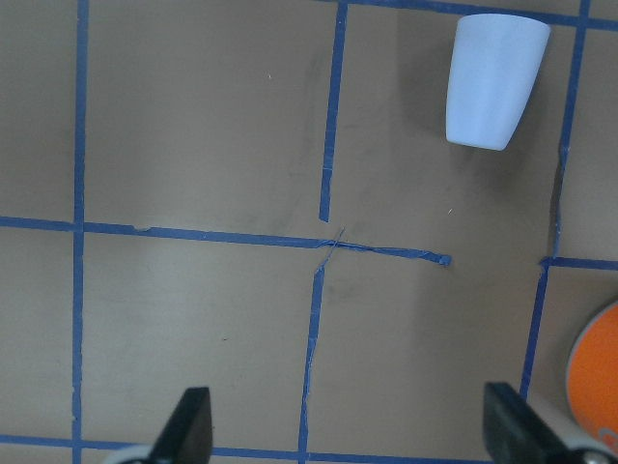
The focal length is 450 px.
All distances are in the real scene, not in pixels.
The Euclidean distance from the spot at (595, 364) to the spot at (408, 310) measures 18.9 cm.
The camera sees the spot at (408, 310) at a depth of 47.5 cm.
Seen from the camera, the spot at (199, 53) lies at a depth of 42.6 cm.
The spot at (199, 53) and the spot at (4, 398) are 41.2 cm apart.
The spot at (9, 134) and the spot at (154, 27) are 17.5 cm apart.
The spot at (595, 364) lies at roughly 44.5 cm from the camera.
